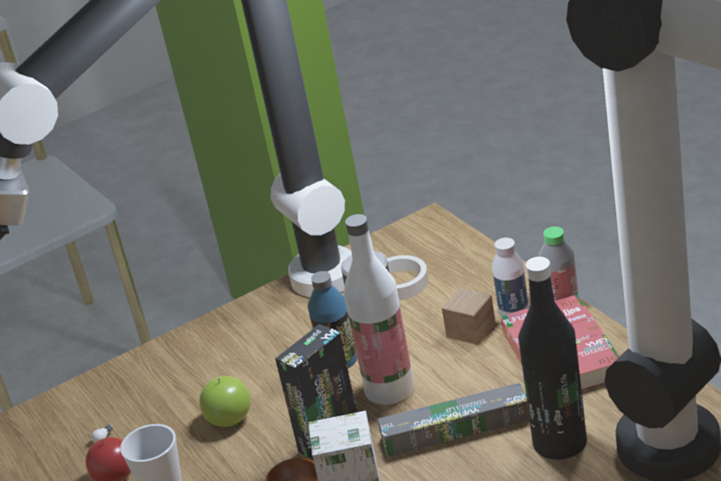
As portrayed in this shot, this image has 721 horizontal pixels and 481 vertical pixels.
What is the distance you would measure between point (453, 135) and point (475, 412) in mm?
2482

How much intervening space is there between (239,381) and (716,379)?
1.531 meters

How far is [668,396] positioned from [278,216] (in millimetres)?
1643

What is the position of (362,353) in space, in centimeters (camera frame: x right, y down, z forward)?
(0.3, 16.4, 216.9)

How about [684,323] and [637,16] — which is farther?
[684,323]

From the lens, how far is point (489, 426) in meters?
2.117

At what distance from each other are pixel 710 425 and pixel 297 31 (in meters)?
1.512

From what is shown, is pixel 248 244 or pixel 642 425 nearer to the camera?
pixel 642 425

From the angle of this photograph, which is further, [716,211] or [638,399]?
[716,211]

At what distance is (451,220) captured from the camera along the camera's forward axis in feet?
8.526

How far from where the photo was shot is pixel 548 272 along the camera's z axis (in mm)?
1913

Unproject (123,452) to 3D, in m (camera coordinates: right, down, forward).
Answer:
(-0.328, 0.293, 2.070)

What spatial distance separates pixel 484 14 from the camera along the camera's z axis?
5.191m

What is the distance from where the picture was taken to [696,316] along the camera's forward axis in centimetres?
358.7

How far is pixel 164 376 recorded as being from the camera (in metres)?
2.359

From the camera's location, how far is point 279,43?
2241 millimetres

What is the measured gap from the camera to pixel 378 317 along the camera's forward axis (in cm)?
212.3
